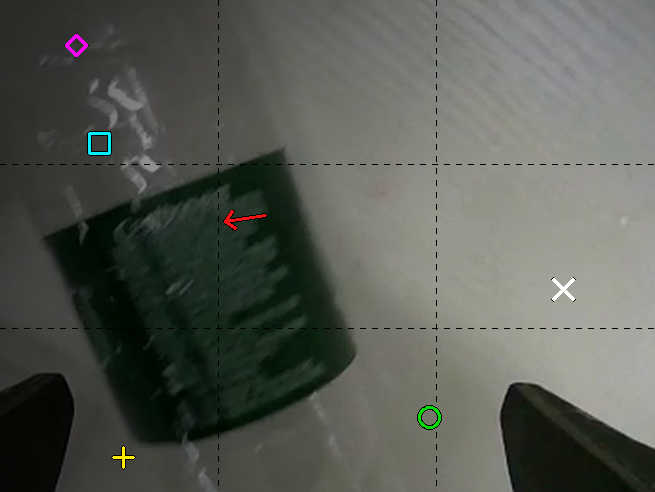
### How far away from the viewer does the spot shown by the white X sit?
215mm.

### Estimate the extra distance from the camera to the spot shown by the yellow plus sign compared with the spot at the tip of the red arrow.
76mm.

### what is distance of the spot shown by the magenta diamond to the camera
211mm.

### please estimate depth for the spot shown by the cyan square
214mm.

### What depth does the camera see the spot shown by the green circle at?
223mm.

